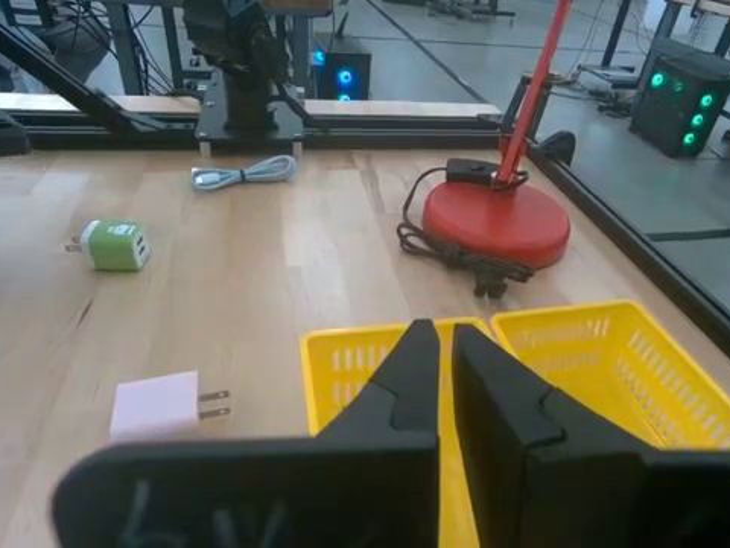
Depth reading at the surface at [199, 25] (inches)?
~21.0 inches
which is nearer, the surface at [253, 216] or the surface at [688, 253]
the surface at [253, 216]
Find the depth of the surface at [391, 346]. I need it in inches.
~12.1 inches
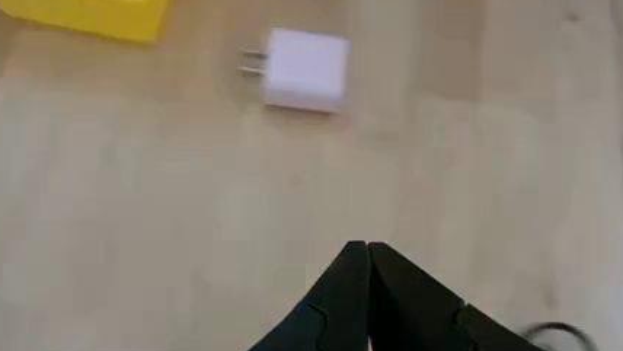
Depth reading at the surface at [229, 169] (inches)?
~9.8 inches
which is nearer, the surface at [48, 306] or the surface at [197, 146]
the surface at [48, 306]
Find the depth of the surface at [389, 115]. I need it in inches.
~10.8 inches
